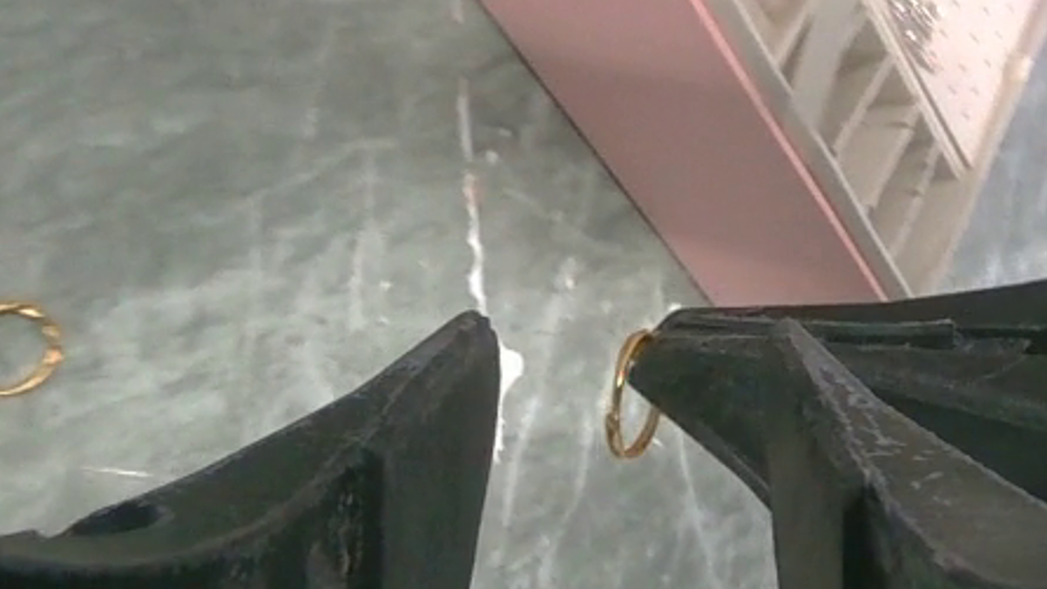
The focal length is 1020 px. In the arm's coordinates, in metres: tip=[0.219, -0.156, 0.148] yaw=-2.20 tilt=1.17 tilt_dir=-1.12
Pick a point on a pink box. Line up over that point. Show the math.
Pink box: pixel (646, 59)
Going straight down, the gripper lands at: (211, 300)
Error right in the image: about 0.097 m
Error up in the image: about 0.068 m
Image right, in the arm's axes = (cos(yaw), sin(yaw)) = (cos(-2.20), sin(-2.20)) = (-0.589, -0.808)
Image up, in the arm's axes = (-sin(yaw), cos(yaw)) = (0.808, -0.589)
Move = error right * image right + error up * image up = 0.097 * (-0.589, -0.808) + 0.068 * (0.808, -0.589) = (-0.002, -0.118) m
New position = tip + move = (0.219, -0.156) + (-0.002, -0.118) = (0.217, -0.274) m
Distance to move = sqrt((-0.002)^2 + (-0.118)^2) = 0.118 m
Lined up already (within 0.02 m)? 0.118 >= 0.02, so no
